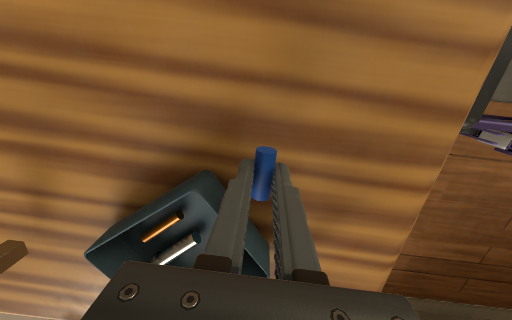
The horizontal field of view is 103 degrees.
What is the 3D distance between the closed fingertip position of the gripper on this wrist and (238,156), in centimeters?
5.5

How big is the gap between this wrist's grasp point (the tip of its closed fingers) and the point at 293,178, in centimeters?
6.5

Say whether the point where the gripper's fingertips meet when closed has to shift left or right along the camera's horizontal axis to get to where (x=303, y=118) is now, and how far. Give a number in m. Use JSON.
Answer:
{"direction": "right", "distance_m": 0.040}

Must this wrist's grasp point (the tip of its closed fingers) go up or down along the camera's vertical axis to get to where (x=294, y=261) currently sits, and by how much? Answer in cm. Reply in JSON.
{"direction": "down", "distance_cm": 3.0}

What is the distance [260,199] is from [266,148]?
0.040 meters

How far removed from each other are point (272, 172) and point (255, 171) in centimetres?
1.3

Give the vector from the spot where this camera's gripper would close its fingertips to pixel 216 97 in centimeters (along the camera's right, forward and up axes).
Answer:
(-4.3, 2.6, 6.7)

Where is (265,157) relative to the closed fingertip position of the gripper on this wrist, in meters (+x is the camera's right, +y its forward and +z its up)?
(0.001, -0.021, 0.010)

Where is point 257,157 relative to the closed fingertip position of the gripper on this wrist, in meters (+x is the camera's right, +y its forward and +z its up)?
(-0.005, -0.018, 0.010)

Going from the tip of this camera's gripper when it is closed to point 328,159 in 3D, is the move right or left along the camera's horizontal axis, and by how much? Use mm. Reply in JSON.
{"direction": "right", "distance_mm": 69}

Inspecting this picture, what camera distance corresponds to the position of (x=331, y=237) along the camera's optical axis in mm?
249

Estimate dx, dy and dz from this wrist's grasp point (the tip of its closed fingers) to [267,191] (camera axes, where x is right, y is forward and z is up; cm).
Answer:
(0.3, -0.9, -1.6)

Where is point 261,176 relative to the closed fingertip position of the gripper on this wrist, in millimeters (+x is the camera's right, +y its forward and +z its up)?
(-2, -15, -4)

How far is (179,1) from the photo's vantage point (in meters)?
0.167

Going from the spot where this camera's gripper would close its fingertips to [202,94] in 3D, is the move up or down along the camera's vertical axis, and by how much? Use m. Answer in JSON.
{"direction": "up", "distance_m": 0.070}

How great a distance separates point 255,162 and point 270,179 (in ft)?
0.057

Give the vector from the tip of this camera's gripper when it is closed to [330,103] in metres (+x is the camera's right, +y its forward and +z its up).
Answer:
(0.063, 0.023, 0.061)

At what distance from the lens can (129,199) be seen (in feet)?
0.798

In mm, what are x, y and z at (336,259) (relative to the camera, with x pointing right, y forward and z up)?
(102, 262, -127)

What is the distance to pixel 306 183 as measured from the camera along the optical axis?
0.224 m
